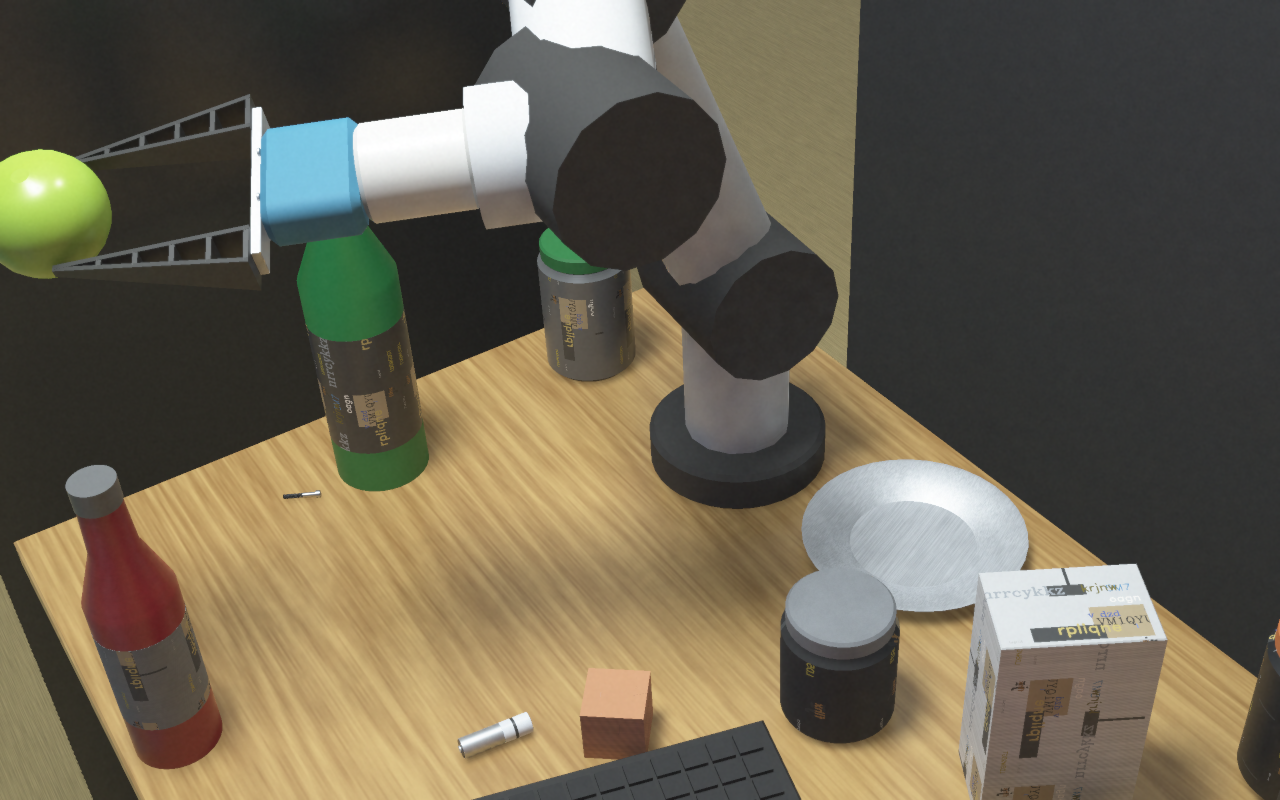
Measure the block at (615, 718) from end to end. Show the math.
Physical span ≈ 5.8 cm
Endpoints: (614, 758), (618, 669)
Apparent span = √((618 - 614)² + (758 - 669)²) = 89 px
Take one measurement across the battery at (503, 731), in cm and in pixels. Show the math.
Physical span ≈ 5.1 cm
Endpoints: (459, 749), (531, 721)
Apparent span = √((531 - 459)² + (749 - 721)²) = 77 px
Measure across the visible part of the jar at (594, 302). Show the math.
Physical span ≈ 7.6 cm
Endpoints: (542, 306), (631, 300)
Apparent span = √((631 - 542)² + (306 - 300)²) = 89 px
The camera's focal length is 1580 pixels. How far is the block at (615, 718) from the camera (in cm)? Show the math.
Distance = focal length · physical span / apparent span = 1580 · 5.8 / 89 = 103.0 cm
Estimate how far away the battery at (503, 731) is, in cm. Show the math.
Distance = focal length · physical span / apparent span = 1580 · 5.1 / 77 = 104.6 cm
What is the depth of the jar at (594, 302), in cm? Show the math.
Distance = focal length · physical span / apparent span = 1580 · 7.6 / 89 = 134.9 cm
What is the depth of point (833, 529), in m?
1.206
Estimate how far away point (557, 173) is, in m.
0.848
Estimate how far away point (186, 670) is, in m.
1.029
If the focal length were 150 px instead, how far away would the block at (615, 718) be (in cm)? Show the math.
Distance = focal length · physical span / apparent span = 150 · 5.8 / 89 = 9.8 cm
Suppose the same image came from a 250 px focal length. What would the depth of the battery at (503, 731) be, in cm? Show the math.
Distance = focal length · physical span / apparent span = 250 · 5.1 / 77 = 16.6 cm
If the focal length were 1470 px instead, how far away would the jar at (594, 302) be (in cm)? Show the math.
Distance = focal length · physical span / apparent span = 1470 · 7.6 / 89 = 125.5 cm
